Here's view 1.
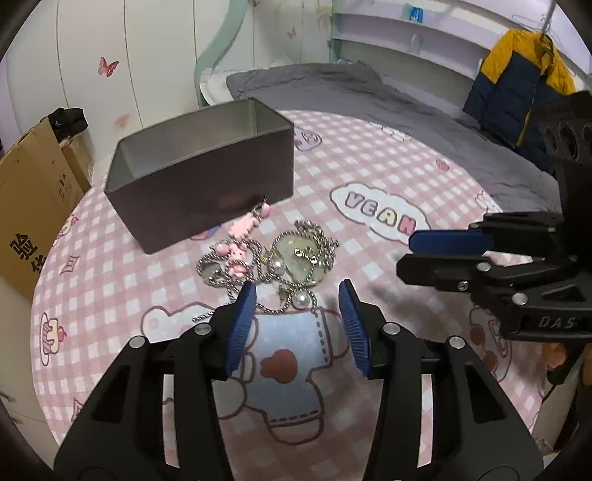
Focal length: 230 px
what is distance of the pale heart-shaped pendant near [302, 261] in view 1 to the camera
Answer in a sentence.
The range from the camera to the pale heart-shaped pendant near [302, 261] in view 1 is 0.148 m.
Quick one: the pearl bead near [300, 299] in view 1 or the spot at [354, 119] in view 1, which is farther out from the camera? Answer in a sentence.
Depth comparison of the spot at [354, 119] in view 1 and the pearl bead near [300, 299] in view 1: the farther is the spot at [354, 119] in view 1.
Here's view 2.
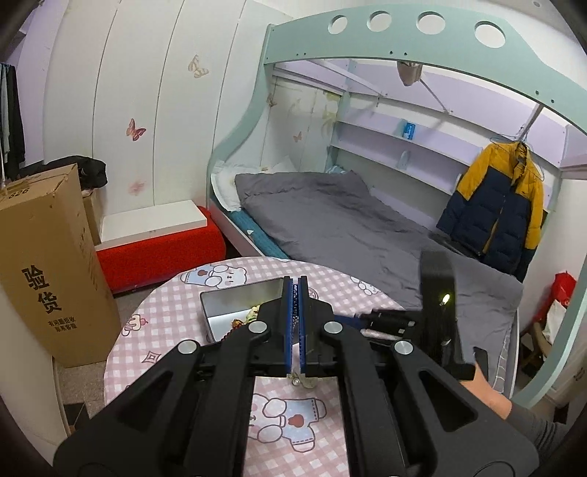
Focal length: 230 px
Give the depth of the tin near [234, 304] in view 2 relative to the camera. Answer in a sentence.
From where the picture was taken, the tin near [234, 304] in view 2 is about 0.347 m away.
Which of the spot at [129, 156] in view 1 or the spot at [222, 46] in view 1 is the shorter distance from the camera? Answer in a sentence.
Of the spot at [222, 46] in view 1 and the spot at [129, 156] in view 1, the one nearer the lens is the spot at [129, 156] in view 1.
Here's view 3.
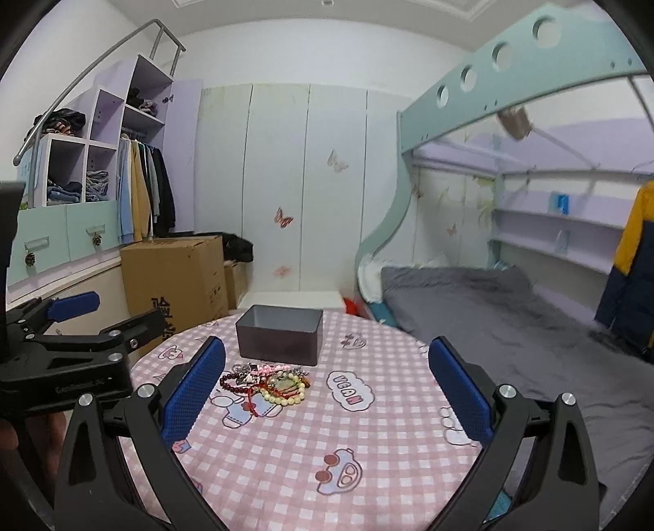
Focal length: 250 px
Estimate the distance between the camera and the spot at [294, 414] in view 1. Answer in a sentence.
The range from the camera to the spot at [294, 414] in view 1 is 0.092 m.
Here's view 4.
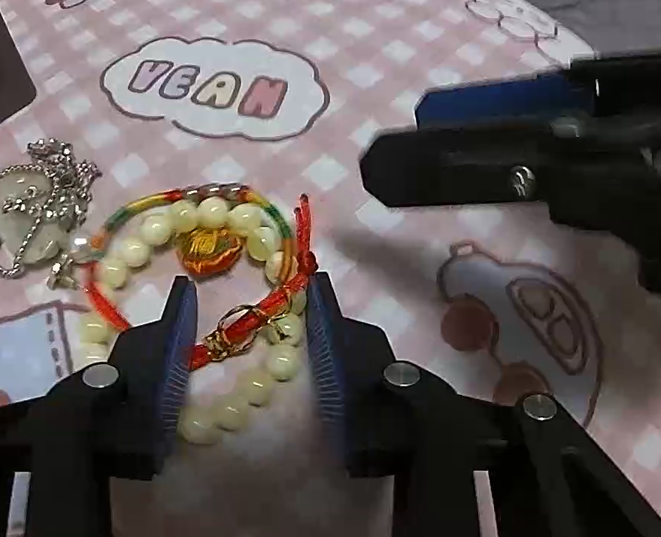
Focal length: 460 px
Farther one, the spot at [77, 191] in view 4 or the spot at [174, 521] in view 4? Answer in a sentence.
Comparing the spot at [77, 191] in view 4 with the spot at [174, 521] in view 4, the object at greater depth is the spot at [77, 191] in view 4.
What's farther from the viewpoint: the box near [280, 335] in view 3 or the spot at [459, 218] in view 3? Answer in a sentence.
Comparing how far the box near [280, 335] in view 3 and the spot at [459, 218] in view 3 are from the camera, the farther is the spot at [459, 218] in view 3.
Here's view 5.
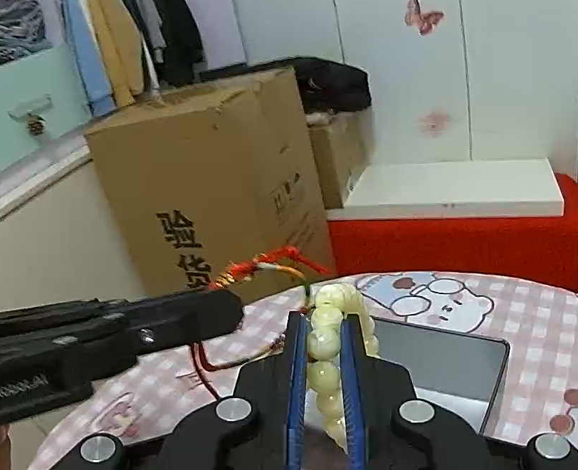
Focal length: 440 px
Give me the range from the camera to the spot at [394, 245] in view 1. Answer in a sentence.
Along the camera's viewing axis, the spot at [394, 245] in view 1 is 0.168 m out.
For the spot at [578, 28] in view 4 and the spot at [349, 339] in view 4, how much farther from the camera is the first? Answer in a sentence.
The camera's distance to the spot at [578, 28] in view 4 is greater than its distance to the spot at [349, 339] in view 4 by 0.461 m.
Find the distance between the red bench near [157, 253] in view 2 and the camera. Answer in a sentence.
Looking through the camera, the red bench near [157, 253] in view 2 is about 1.033 m away.
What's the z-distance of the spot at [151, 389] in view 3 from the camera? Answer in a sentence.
The estimated depth of the spot at [151, 389] in view 3 from the camera is 0.061 m.
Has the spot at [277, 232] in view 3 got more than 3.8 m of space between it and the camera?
Nope.
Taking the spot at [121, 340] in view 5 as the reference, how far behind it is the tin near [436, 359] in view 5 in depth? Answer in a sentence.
The camera's distance to the tin near [436, 359] in view 5 is greater than its distance to the spot at [121, 340] in view 5 by 0.113 m.
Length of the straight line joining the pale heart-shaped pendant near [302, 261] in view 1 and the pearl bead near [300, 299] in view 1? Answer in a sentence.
A straight line from the pale heart-shaped pendant near [302, 261] in view 1 to the pearl bead near [300, 299] in view 1 would be 0.025 m long.
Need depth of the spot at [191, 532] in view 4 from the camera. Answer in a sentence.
The depth at the spot at [191, 532] in view 4 is 0.098 m.
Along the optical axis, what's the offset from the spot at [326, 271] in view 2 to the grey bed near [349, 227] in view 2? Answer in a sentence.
From the camera, the grey bed near [349, 227] in view 2 is more distant than the spot at [326, 271] in view 2 by 0.651 m.
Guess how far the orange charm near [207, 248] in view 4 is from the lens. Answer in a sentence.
The camera sees the orange charm near [207, 248] in view 4 at a depth of 0.130 m.
